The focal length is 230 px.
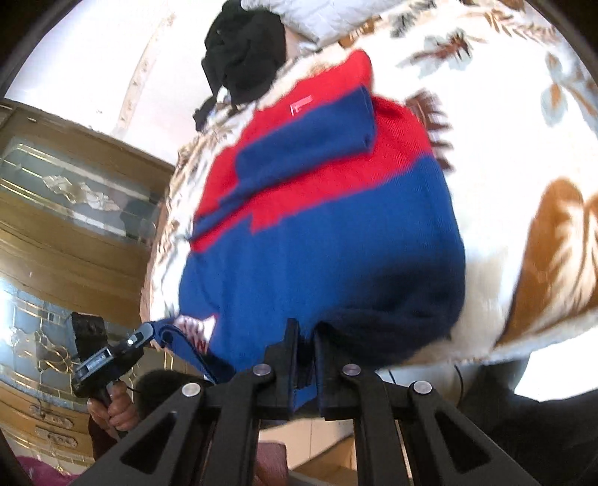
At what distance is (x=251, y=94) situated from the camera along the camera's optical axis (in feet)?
1.670

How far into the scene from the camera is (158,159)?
1131 mm

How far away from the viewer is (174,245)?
0.487 metres

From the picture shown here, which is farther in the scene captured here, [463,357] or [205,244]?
[205,244]

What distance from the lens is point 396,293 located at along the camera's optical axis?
0.399ft

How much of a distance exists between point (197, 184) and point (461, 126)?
0.621 m

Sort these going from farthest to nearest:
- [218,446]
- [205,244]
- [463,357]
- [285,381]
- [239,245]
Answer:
1. [205,244]
2. [239,245]
3. [463,357]
4. [285,381]
5. [218,446]

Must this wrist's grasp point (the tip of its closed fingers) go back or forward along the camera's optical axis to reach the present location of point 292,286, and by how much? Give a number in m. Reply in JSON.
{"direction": "forward", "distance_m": 0.049}

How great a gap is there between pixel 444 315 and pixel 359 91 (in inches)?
7.62

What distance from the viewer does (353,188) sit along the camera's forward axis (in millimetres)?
162

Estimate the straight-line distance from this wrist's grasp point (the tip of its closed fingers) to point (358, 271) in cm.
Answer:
4.7

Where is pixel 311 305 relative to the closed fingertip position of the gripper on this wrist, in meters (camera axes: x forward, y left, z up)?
(0.032, -0.004, 0.007)

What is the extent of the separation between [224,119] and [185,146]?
0.946 feet

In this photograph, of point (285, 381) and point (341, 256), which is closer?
point (285, 381)

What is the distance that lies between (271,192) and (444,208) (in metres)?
0.178

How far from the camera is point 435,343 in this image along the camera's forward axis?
11.0cm

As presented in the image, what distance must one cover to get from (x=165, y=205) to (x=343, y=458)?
1.026m

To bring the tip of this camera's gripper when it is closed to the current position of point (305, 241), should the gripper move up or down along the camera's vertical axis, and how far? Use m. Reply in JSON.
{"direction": "up", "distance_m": 0.054}

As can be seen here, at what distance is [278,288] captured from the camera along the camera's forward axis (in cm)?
19.0

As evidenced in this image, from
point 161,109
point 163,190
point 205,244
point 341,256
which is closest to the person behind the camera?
point 341,256

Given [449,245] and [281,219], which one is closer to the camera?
[449,245]

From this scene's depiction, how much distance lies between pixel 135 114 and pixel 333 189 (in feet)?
4.835

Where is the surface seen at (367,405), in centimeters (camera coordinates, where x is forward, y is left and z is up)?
(6.1, -2.0, -4.5)

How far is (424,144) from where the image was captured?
126 mm

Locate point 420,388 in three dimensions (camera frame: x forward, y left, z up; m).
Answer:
(0.066, -0.042, -0.045)

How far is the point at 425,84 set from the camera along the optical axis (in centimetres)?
15.3

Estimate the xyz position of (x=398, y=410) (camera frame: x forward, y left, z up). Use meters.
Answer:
(0.064, -0.033, -0.052)
